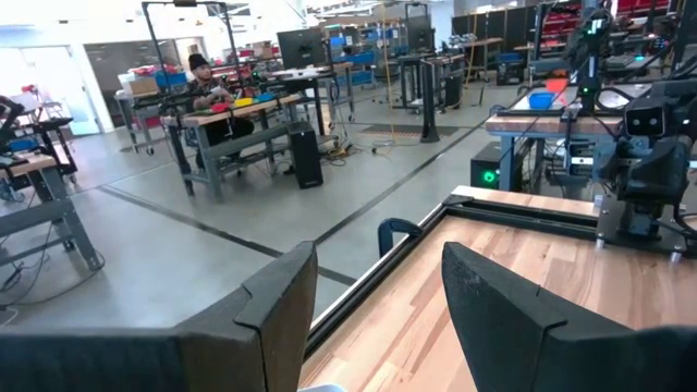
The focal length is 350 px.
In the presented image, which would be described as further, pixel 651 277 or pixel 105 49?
pixel 105 49

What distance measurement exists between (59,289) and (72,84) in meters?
4.48

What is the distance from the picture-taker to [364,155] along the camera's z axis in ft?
14.51

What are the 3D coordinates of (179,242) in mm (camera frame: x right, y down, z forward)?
(-1417, 358, 2898)

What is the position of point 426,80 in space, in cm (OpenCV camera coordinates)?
(97.4, -153.4, 453.9)

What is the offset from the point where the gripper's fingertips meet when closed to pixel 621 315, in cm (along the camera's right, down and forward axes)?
(38.1, 14.9, 39.4)

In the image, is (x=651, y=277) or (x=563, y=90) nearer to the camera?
(x=651, y=277)

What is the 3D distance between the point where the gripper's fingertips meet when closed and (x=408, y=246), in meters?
0.63

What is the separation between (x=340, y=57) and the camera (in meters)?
5.52

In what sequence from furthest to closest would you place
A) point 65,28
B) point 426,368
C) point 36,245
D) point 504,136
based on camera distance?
1. point 65,28
2. point 36,245
3. point 504,136
4. point 426,368

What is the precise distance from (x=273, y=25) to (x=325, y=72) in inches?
76.62

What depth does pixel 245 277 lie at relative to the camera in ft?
7.63

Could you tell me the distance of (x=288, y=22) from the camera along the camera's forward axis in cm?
570.9

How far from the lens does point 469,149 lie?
4.08 metres

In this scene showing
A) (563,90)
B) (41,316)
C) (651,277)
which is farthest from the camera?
(41,316)

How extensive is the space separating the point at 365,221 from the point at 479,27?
15.381 ft

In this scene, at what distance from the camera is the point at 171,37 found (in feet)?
17.69

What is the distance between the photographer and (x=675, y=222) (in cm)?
64.8

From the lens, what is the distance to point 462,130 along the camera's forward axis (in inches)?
193.64

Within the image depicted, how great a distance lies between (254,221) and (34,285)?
162.7cm

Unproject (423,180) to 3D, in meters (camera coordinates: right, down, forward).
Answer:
(0.703, -0.182, 3.436)

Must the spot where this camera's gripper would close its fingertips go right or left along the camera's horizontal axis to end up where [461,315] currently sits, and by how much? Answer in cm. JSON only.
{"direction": "right", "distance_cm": 1.9}

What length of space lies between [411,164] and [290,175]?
1.37 metres

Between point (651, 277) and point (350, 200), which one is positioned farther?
point (350, 200)

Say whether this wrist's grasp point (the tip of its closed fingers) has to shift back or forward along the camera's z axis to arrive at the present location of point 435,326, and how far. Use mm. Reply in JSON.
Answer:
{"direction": "forward", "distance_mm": 424}

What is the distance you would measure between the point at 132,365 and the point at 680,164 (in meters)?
0.61

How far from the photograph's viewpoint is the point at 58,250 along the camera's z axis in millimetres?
3037
